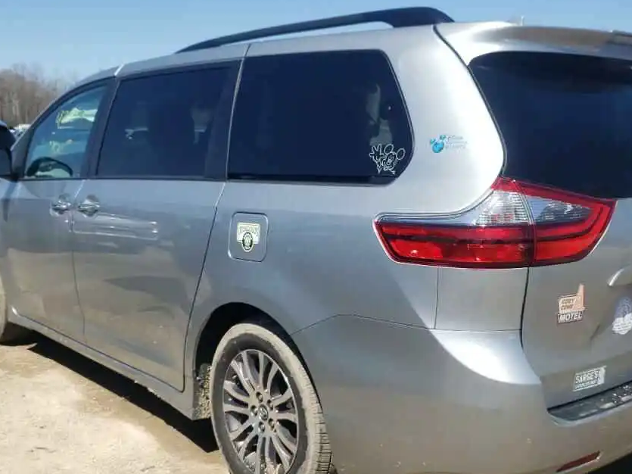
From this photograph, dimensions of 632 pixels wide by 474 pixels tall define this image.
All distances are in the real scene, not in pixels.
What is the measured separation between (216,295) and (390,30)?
4.16 feet

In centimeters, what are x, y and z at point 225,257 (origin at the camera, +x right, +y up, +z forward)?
(-37, -8, 313)

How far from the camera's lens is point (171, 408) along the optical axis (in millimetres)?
4366

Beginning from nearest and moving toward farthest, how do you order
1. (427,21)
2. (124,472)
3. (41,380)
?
(427,21), (124,472), (41,380)

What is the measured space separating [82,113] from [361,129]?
7.92 ft

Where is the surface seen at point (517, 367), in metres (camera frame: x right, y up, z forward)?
(0.63, -0.41, 2.31)

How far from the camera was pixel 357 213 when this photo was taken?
2.60 metres

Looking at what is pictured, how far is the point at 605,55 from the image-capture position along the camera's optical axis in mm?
2774

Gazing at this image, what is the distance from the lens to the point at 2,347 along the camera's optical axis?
5.64 metres

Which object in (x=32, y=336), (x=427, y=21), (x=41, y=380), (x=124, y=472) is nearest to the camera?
(x=427, y=21)

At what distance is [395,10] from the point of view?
305 cm

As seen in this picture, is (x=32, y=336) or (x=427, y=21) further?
(x=32, y=336)

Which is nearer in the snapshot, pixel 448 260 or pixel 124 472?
pixel 448 260

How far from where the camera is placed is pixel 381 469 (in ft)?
8.50

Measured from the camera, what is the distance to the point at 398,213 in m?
2.47

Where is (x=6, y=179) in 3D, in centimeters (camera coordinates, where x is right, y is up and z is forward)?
(-209, 38, 522)

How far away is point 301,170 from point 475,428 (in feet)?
3.91

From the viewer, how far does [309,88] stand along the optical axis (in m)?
3.05

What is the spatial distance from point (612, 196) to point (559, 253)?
0.34 metres

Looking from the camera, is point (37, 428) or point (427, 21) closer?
point (427, 21)

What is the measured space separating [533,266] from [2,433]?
3.04m

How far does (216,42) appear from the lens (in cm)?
404
